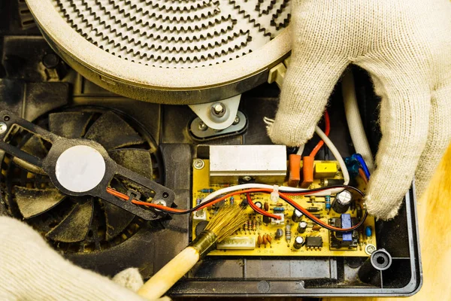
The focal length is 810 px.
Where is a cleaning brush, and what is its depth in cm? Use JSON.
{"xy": [195, 250], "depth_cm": 47.8}
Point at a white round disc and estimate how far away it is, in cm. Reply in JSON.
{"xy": [80, 168], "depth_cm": 49.1}
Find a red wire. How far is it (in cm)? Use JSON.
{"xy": [242, 192], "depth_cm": 50.0}
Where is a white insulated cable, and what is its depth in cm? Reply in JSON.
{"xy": [355, 120], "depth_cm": 52.3}
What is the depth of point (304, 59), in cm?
47.9
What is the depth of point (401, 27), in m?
0.468
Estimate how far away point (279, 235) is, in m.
0.507
